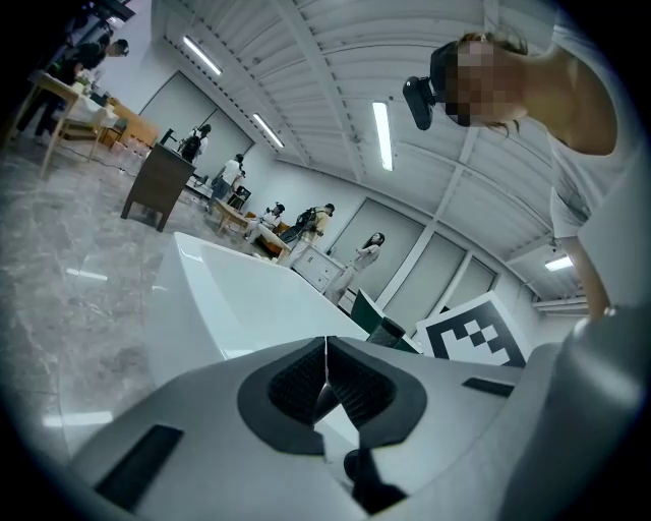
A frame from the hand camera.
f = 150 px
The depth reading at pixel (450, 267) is 2.59 m.
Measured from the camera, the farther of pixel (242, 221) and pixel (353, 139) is pixel (242, 221).
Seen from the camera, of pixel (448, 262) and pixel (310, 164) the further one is pixel (310, 164).
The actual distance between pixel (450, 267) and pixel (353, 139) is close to 2.97 m.
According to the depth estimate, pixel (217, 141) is 3.28 m from the camera.
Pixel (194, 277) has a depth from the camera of 0.29 m.
